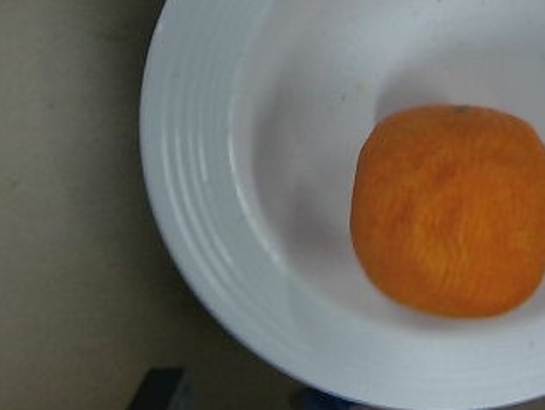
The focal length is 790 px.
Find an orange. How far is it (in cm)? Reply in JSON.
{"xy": [455, 182], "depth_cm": 26.6}
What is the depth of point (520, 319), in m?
0.328
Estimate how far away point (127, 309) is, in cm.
33.7
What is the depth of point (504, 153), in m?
0.267
